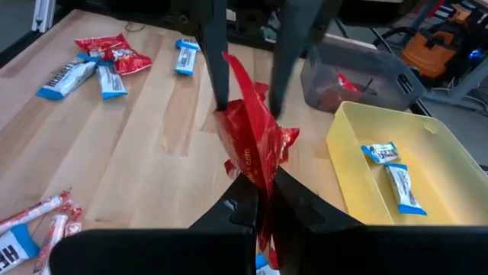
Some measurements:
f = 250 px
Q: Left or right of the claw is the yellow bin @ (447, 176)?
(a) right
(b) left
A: a
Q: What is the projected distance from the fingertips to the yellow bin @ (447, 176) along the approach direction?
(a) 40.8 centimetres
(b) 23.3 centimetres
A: b
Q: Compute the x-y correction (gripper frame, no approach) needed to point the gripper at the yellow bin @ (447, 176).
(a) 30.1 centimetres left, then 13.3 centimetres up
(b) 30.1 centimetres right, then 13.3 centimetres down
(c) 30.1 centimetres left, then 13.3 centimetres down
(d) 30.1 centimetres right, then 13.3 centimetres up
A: b
